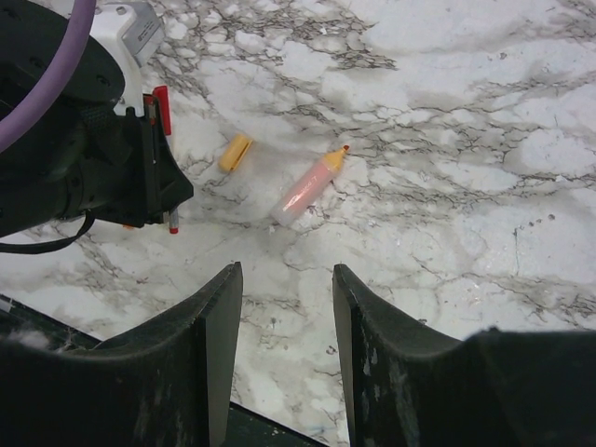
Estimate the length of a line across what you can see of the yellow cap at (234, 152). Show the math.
Real size ≈ 4.2 cm
Edges: (223, 171), (245, 136)
Size in the image = √((245 − 223)² + (171 − 136)²) = 41 px
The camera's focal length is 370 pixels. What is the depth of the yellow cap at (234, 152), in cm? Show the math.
Depth = focal length × real size ÷ size in the image = 370 × 4.2 ÷ 41 = 37.9 cm
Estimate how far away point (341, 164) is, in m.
0.373
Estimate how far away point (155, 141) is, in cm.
27.4
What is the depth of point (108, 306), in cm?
39.7
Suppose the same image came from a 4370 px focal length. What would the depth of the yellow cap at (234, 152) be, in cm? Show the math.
Depth = focal length × real size ÷ size in the image = 4370 × 4.2 ÷ 41 = 447.7 cm
